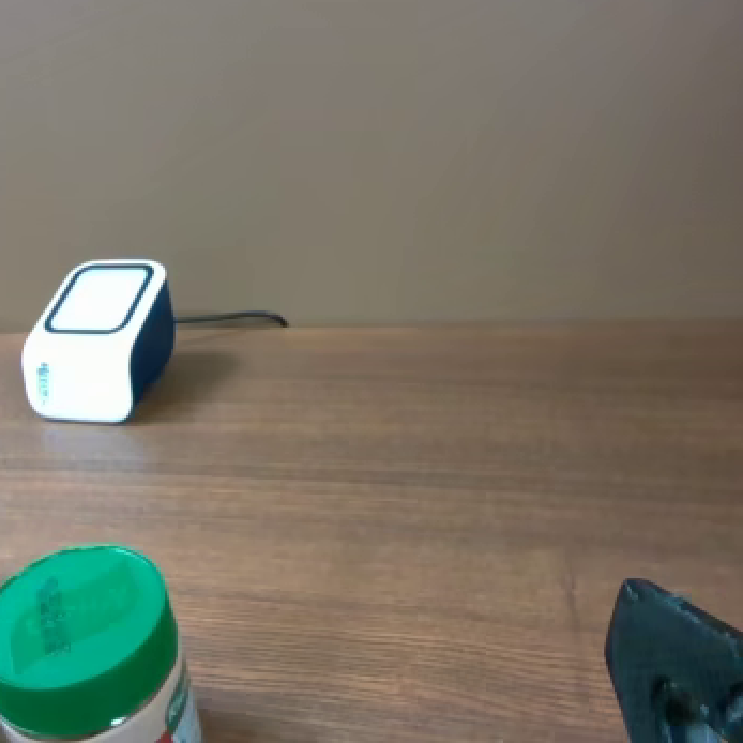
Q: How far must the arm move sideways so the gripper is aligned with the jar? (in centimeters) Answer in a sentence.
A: The left/right gap between the gripper fingers and the jar measures 6.4 centimetres left.
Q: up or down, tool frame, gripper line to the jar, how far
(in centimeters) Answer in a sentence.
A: Measured in the wrist cam image, the jar's vertical distance from the end effector's aim line is 10.5 centimetres down.
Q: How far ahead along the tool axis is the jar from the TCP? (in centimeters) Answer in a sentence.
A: The jar lies ahead of the gripper tips, along the gripper axis, by 9.2 centimetres.
